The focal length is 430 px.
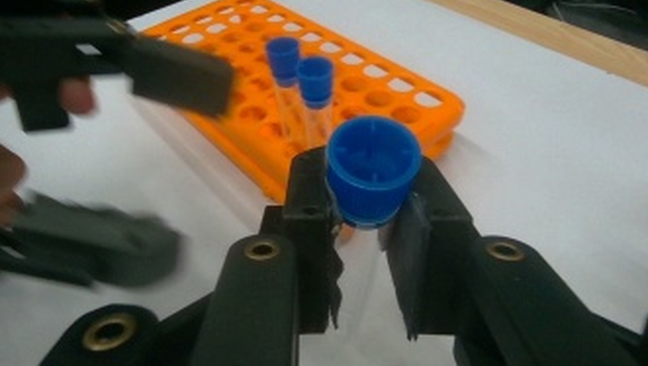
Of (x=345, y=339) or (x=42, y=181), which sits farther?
(x=42, y=181)

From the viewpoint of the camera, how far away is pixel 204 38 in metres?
0.332

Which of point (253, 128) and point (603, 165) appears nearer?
point (253, 128)

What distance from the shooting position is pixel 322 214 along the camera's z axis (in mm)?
66

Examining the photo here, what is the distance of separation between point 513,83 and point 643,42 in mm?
1564

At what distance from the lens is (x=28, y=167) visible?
12.11 inches

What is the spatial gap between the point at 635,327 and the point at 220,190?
245 mm

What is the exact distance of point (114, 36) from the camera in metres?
0.146

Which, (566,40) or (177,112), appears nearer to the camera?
(177,112)

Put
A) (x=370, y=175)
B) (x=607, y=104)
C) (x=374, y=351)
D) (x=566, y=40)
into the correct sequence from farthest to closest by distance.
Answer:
(x=566, y=40) → (x=607, y=104) → (x=374, y=351) → (x=370, y=175)

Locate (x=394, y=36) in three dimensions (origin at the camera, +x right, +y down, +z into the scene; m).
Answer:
(0.069, -0.145, 0.412)

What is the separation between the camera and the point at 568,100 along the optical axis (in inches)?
13.32

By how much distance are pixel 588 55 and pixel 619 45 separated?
0.042m

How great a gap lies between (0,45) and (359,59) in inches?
9.70

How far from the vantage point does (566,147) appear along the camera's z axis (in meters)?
0.304

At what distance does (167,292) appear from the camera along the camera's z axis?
238 millimetres

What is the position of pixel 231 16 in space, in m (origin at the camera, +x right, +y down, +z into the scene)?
(-0.079, -0.143, 0.356)

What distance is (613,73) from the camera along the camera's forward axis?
1.290ft

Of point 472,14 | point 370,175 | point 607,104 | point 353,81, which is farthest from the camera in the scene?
point 472,14

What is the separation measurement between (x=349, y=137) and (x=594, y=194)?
263mm

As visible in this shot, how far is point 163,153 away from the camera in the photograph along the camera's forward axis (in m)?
0.312

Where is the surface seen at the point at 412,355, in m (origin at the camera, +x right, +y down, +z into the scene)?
(0.043, 0.084, 0.213)

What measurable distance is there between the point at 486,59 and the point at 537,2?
58.82 inches
